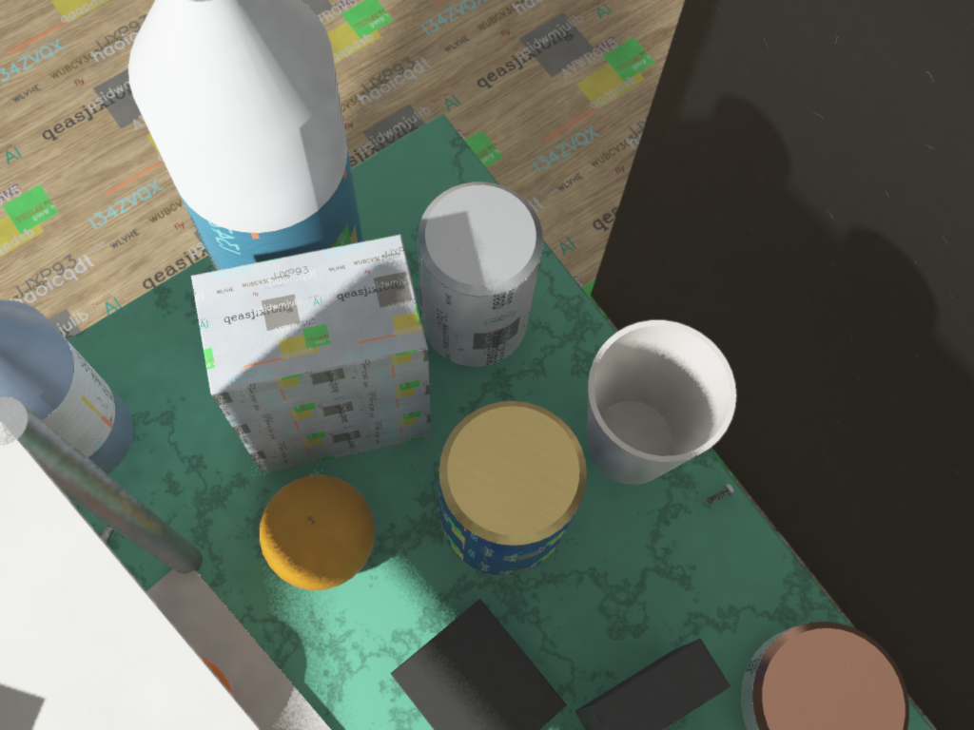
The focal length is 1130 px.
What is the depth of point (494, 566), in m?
0.624
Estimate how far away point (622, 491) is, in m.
0.674
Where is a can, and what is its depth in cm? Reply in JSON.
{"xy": [477, 272], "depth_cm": 58.4}
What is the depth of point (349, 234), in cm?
61.8
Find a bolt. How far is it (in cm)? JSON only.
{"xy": [721, 494], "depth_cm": 67.0}
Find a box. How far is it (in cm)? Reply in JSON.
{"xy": [657, 692], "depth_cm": 56.4}
